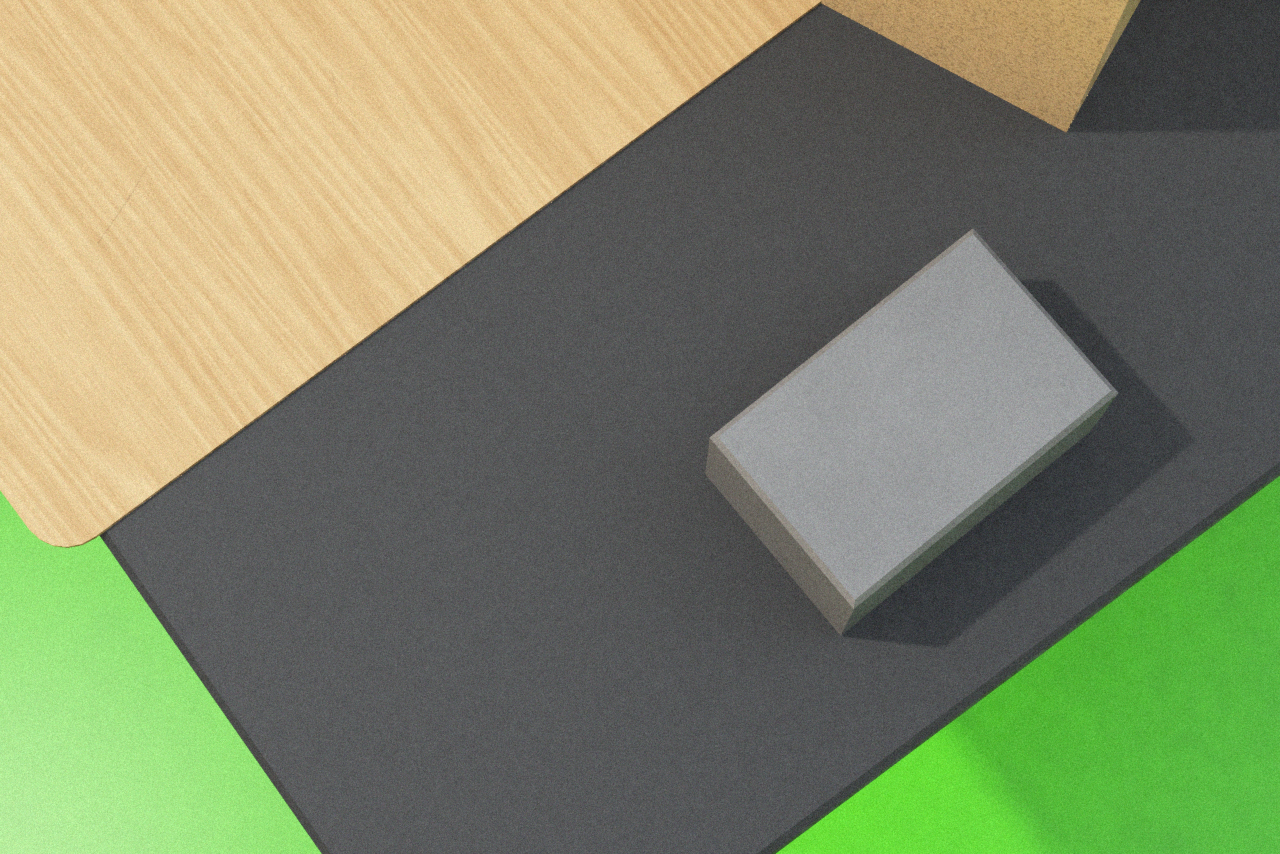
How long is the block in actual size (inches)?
roughly 3.3 in
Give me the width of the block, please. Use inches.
roughly 2.1 in
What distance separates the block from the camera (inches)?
roughly 22.8 in
